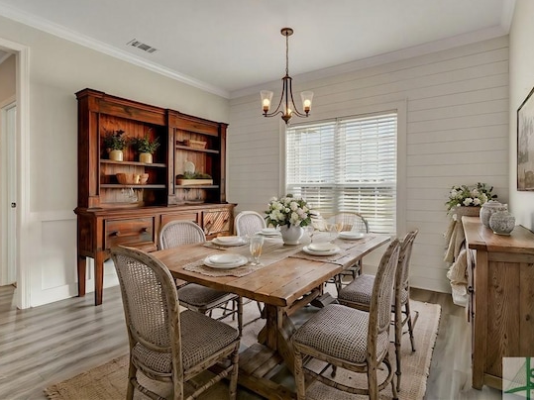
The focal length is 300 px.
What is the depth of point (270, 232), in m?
2.967
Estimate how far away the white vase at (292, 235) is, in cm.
248.2
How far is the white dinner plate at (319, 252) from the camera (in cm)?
209.0
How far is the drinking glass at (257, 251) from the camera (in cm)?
185.1
